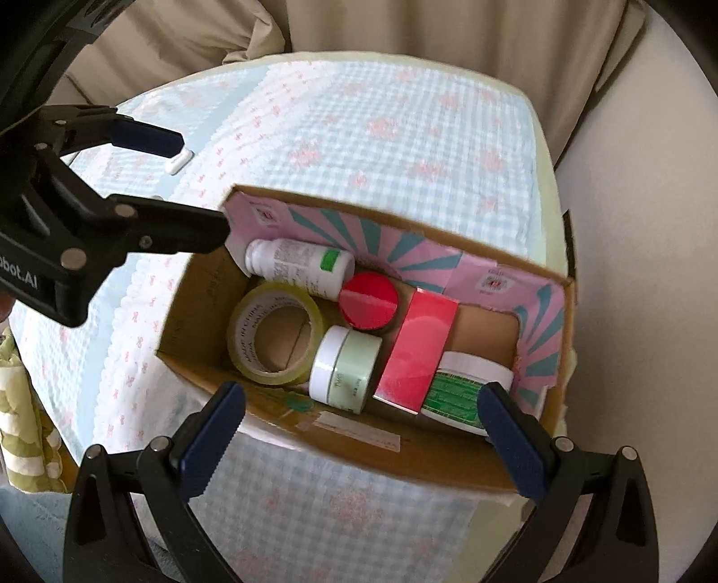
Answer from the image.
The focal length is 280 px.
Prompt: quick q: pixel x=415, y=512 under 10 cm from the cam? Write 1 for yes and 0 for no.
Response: 0

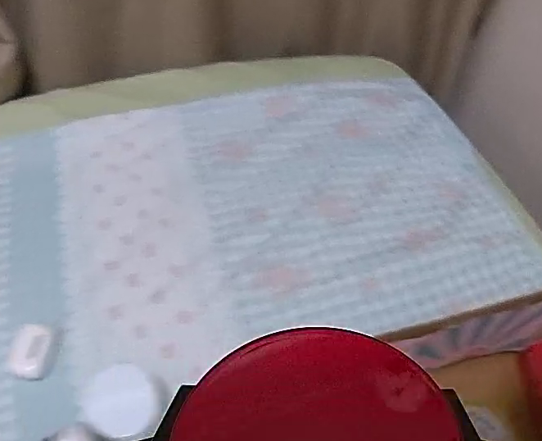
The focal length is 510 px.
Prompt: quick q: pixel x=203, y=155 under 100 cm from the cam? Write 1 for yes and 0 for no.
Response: 1

